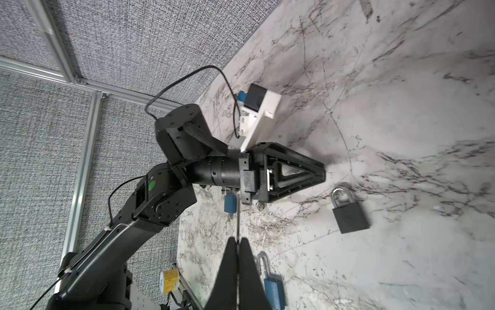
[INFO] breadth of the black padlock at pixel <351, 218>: 3.1 cm
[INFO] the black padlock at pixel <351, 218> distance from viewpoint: 20.4 cm
